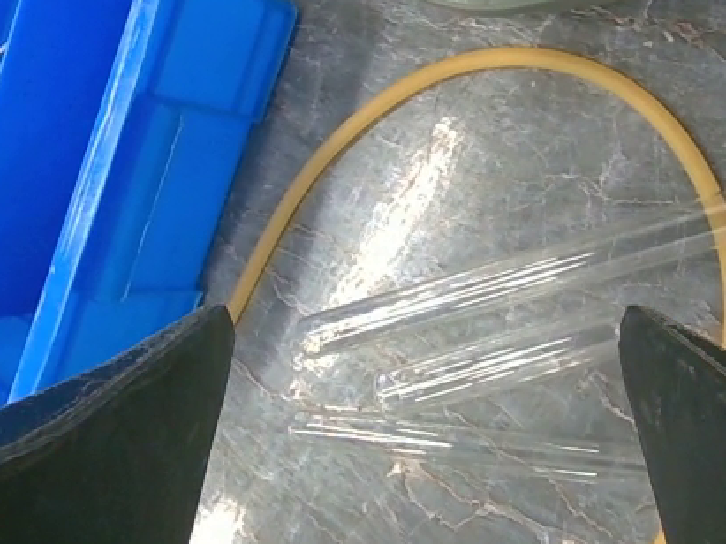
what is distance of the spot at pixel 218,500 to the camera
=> 0.325 m.
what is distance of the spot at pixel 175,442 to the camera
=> 0.123 m.
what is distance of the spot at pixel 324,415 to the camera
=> 0.299 m.
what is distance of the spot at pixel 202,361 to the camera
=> 0.137 m.
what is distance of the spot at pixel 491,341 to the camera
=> 0.265 m.
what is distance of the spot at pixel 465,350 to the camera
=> 0.270 m.
